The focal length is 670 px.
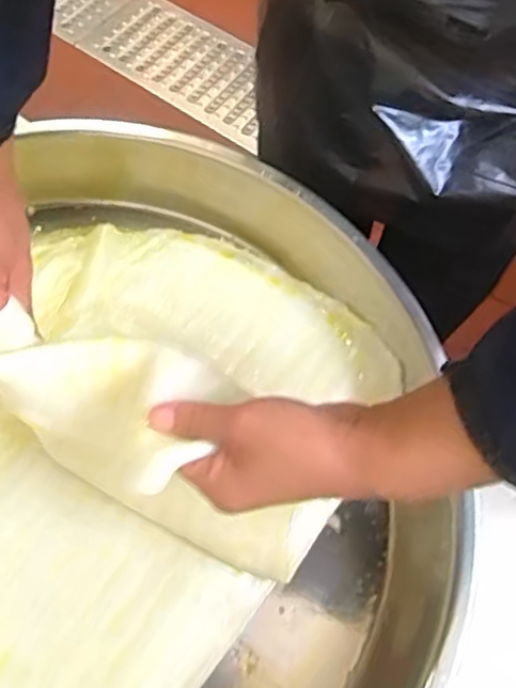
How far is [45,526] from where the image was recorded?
46.2 cm

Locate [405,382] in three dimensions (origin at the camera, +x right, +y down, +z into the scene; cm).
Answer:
(10.6, 2.6, 51.0)

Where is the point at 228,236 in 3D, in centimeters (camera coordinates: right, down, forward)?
(-2.8, -9.8, 58.9)

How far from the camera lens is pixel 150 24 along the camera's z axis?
143.2 cm

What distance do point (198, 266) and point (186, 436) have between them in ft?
0.815

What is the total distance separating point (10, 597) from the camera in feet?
1.446

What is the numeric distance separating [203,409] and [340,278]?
256mm

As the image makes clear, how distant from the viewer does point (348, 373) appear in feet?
1.775

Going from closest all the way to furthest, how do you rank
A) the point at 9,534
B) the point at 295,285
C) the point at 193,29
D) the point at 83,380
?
the point at 83,380 → the point at 9,534 → the point at 295,285 → the point at 193,29

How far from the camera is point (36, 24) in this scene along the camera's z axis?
346 millimetres

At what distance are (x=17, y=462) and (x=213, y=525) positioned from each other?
0.153m

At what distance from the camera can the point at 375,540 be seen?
503 millimetres

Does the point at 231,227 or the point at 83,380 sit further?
the point at 231,227

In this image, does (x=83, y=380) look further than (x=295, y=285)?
No

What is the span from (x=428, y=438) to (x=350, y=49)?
0.390 meters

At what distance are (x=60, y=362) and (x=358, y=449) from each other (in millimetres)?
182

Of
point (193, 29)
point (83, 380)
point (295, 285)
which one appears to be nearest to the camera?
point (83, 380)

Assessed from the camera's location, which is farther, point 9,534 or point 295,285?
point 295,285

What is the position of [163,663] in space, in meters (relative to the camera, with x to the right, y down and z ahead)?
(-0.061, 0.198, 0.436)

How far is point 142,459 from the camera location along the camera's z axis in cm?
35.8

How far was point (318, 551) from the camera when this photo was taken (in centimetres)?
49.3

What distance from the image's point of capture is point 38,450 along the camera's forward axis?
485mm

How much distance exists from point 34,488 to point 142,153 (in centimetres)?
33.8
